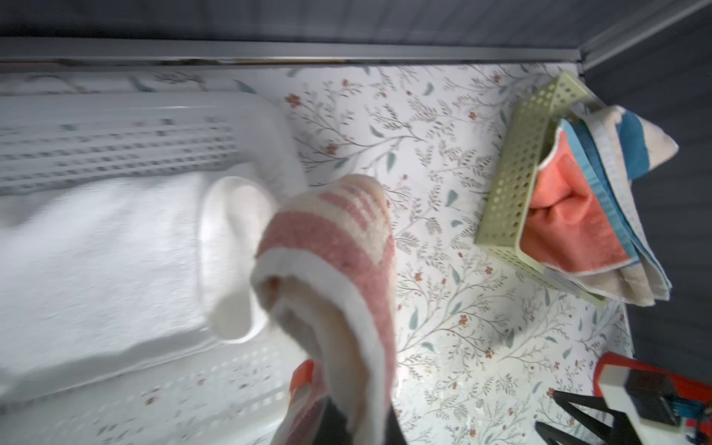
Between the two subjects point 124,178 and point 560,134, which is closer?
point 124,178

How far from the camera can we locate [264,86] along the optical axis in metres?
0.319

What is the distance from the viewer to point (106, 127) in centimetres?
19.3

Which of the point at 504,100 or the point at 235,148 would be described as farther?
the point at 504,100

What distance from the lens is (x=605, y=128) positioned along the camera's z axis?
1.221 ft

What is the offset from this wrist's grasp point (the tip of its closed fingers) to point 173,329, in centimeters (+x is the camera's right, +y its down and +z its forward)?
(-18.4, 5.0, 15.8)

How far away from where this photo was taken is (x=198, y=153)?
24.7 cm

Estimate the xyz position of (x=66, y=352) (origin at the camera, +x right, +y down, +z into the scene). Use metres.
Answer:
(-0.265, 0.111, 0.227)

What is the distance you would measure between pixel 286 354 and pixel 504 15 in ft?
1.882

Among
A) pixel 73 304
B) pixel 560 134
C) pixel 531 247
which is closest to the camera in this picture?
pixel 73 304

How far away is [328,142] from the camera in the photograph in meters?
0.343

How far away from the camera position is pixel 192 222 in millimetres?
243

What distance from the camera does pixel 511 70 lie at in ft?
1.516

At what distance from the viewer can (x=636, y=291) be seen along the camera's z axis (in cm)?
35.9

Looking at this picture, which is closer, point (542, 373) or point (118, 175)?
point (118, 175)

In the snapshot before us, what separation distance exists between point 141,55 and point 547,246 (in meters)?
0.592

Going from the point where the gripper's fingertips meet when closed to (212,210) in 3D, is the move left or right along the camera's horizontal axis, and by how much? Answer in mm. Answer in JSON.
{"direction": "left", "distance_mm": 136}

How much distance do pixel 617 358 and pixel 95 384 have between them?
82.2 centimetres

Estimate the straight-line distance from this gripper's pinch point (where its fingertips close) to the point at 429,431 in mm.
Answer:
380

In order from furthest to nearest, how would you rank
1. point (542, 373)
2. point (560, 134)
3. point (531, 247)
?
point (542, 373) → point (531, 247) → point (560, 134)

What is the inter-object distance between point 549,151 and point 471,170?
4.17 inches

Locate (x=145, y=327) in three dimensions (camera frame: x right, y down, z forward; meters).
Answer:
(-0.206, 0.096, 0.244)

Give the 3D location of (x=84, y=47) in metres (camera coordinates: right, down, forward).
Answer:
(-0.298, -0.179, 0.273)

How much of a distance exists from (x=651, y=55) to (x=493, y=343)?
614mm

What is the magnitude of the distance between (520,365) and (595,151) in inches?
13.60

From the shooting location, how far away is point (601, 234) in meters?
0.382

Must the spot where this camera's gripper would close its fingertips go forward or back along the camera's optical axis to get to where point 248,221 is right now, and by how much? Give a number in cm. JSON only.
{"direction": "forward", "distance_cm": 15.7}
